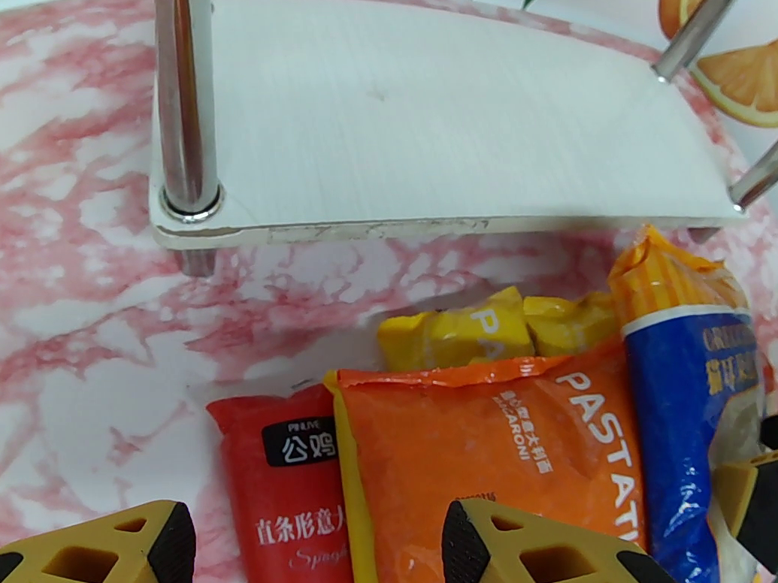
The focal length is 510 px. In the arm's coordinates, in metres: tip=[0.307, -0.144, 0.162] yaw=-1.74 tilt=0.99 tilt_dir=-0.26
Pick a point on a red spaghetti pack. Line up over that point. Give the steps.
Red spaghetti pack: pixel (294, 489)
Going straight down, the gripper lands at: (250, 521)
Offset right in the image: about 0.019 m
Offset up in the image: about 0.015 m
Image right, in the arm's axes = (cos(yaw), sin(yaw)) = (cos(-1.74), sin(-1.74)) = (-0.168, -0.986)
Image up, in the arm's axes = (-sin(yaw), cos(yaw)) = (0.986, -0.168)
Move = offset right * image right + offset up * image up = 0.019 * (-0.168, -0.986) + 0.015 * (0.986, -0.168) = (0.012, -0.021) m
Target = tip + move = (0.307, -0.144) + (0.012, -0.021) = (0.319, -0.165) m
Length of the move = sqrt(0.012^2 + (-0.021)^2) = 0.024 m
Already lined up (within 0.02 m)? 0.024 >= 0.02, so no
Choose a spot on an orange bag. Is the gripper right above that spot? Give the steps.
Orange bag: pixel (473, 437)
Going straight down, the gripper lands at: (250, 521)
Offset right in the image: about 0.081 m
Offset up in the image: about 0.028 m
Image right, in the arm's axes = (cos(yaw), sin(yaw)) = (cos(-1.74), sin(-1.74)) = (-0.168, -0.986)
Image up, in the arm's axes = (-sin(yaw), cos(yaw)) = (0.986, -0.168)
Move = offset right * image right + offset up * image up = 0.081 * (-0.168, -0.986) + 0.028 * (0.986, -0.168) = (0.014, -0.085) m
Target = tip + move = (0.307, -0.144) + (0.014, -0.085) = (0.321, -0.229) m
Length of the move = sqrt(0.014^2 + (-0.085)^2) = 0.086 m
Lined up (within 0.02 m)? 0.086 >= 0.02, so no
